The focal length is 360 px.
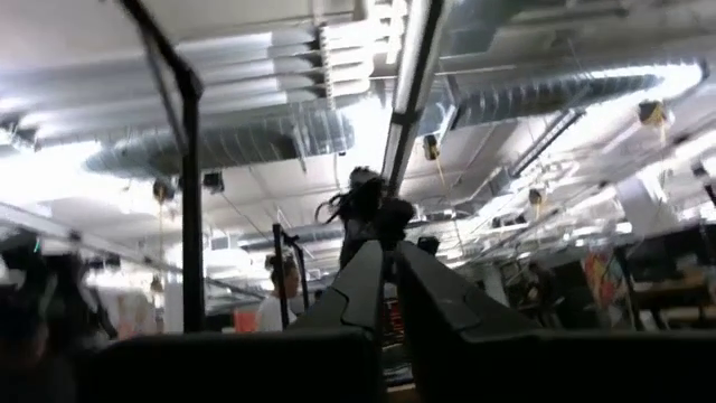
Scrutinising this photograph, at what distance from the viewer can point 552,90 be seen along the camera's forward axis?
2.194 metres

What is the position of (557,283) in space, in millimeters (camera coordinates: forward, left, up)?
(3871, -2173, -879)

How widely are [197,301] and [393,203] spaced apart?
0.473m

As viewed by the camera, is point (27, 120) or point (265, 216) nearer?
point (27, 120)

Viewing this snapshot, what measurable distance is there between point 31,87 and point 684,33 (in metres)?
3.716

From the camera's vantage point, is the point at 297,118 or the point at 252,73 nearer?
the point at 252,73

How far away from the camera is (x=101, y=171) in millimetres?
2418

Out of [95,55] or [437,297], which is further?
[95,55]

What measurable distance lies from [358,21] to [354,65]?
9.90 inches

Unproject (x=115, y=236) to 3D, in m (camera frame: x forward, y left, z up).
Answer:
(3.347, 2.235, -0.324)

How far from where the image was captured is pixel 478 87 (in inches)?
83.93

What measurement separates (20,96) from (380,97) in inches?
78.03

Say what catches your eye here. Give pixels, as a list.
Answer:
- ceiling (339,170)

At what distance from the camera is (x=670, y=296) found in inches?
128.96

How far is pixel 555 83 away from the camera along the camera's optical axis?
2.165 metres

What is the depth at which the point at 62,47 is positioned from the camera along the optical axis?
176.2 cm

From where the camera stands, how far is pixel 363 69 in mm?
2036

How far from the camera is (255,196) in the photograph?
10.560 ft
